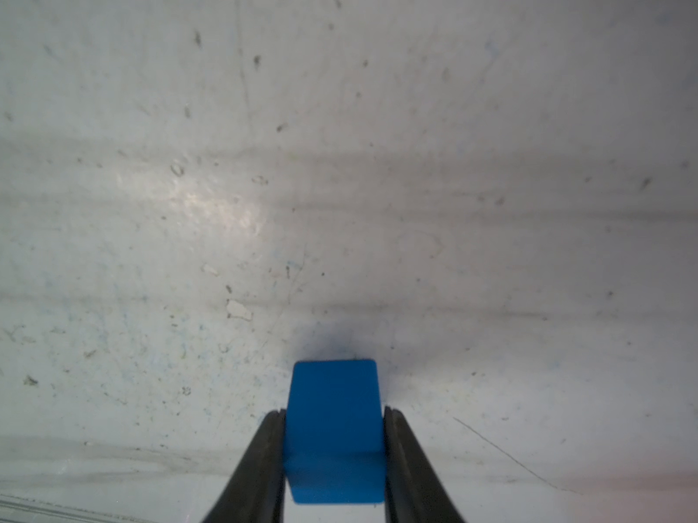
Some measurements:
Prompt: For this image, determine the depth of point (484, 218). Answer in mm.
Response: Somewhere near 79 millimetres.

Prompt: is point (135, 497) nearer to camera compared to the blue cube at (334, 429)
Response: Nope

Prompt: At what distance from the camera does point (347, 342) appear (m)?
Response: Roughly 0.100 metres from the viewpoint.

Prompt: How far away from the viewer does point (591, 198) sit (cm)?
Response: It's about 7.7 centimetres away.

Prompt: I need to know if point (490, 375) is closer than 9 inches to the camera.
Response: Yep

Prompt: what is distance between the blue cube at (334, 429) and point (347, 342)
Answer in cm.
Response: 2.5 centimetres

